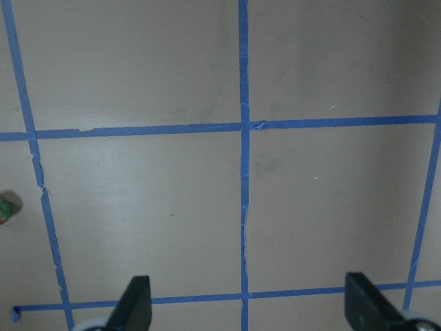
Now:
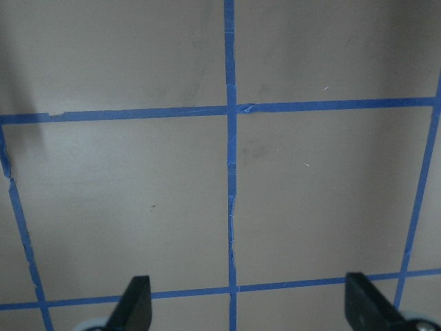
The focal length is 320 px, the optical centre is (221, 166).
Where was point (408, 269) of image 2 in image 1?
[416, 280]
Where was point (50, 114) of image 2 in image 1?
[81, 130]
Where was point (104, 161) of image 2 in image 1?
[127, 173]
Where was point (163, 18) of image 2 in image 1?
[184, 44]
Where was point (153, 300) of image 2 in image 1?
[168, 304]
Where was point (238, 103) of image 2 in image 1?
[251, 120]
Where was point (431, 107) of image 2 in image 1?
[434, 124]
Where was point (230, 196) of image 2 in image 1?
[243, 207]
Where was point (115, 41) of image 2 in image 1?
[141, 65]
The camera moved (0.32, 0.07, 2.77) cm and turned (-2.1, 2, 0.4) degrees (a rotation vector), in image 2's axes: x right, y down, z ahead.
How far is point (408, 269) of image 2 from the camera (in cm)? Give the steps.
In image 1: (416, 280)
Lens distortion: small
With the camera's turn undone = (416, 280) rotated by (2.1, -2, -0.4) degrees = (400, 264)
Shift in x = 400 − 408 = -8 px, too small to triangulate
Depth by eye ≈ 43.8 cm
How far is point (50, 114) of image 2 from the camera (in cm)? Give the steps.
In image 1: (81, 130)
Lens distortion: small
With the camera's turn undone = (81, 130) rotated by (2.1, -2, -0.4) degrees = (66, 118)
Shift in x = 66 − 50 = 16 px
Pixels from centre = 66 − 221 = -155 px
Depth = (focal length × move right − pixels from centre × move ahead) ÷ shift = (320 × 0.32 − (-155) × 2.77) ÷ 16 = (102.4 − (-429.35)) ÷ 16 = 531.75 ÷ 16 = 33.2 cm
